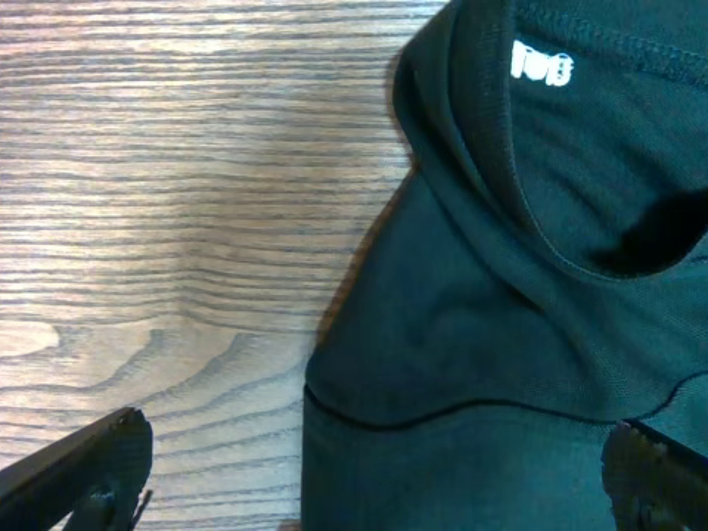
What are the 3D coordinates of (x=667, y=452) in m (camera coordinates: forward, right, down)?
(0.073, 0.050, 0.030)

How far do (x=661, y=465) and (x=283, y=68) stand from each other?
135 mm

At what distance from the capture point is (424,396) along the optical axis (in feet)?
0.534

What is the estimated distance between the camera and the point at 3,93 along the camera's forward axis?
157 millimetres

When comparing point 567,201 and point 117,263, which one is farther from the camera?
point 117,263

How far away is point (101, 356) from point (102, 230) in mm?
46

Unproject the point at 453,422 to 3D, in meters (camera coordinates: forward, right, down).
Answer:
(0.164, 0.035, 0.054)

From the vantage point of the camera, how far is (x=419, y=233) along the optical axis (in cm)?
14.8

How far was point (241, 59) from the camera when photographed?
14.5cm

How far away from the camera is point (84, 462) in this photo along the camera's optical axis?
77 mm

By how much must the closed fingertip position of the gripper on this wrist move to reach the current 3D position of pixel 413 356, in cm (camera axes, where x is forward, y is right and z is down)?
(6.4, 1.6, -0.4)

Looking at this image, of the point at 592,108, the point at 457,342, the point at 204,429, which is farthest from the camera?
the point at 204,429

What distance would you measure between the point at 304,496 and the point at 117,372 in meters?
0.082

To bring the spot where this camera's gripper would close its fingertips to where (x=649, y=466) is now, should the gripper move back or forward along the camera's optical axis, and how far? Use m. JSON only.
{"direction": "back", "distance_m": 0.018}

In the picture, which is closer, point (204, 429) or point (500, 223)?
point (500, 223)

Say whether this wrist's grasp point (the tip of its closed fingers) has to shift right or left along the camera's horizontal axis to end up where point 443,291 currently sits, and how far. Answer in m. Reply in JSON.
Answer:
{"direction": "right", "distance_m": 0.024}

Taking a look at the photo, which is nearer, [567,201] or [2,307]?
[567,201]

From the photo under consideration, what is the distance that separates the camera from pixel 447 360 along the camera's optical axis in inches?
6.25

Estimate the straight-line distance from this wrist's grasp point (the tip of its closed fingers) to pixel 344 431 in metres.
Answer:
0.077

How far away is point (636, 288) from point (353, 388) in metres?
0.096

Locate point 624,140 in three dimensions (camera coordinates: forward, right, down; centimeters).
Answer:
(13.5, 7.9, -3.6)

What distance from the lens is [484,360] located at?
157 mm

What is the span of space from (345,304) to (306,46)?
8.0 centimetres

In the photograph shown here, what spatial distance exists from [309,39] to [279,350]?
0.100m

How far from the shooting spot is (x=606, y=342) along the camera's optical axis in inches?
5.85

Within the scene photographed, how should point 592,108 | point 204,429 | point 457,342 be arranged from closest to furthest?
point 592,108
point 457,342
point 204,429

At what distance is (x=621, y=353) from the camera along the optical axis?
0.488 feet
